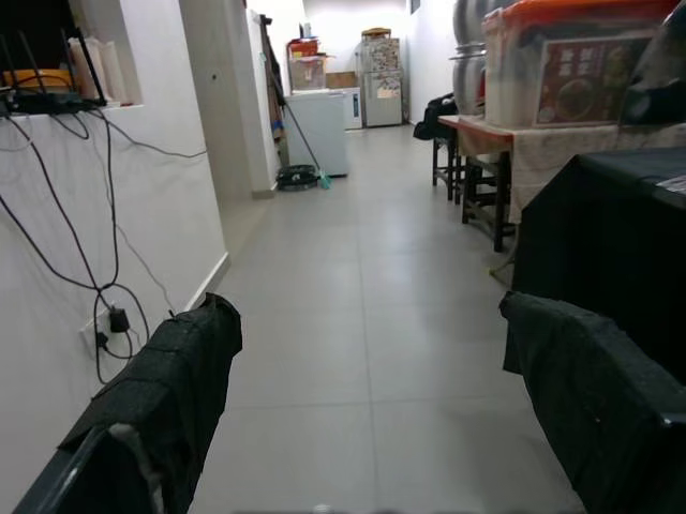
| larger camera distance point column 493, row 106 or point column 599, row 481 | point column 493, row 106 |
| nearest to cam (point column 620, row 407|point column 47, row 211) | point column 620, row 407 |
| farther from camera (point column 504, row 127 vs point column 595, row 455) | point column 504, row 127 |
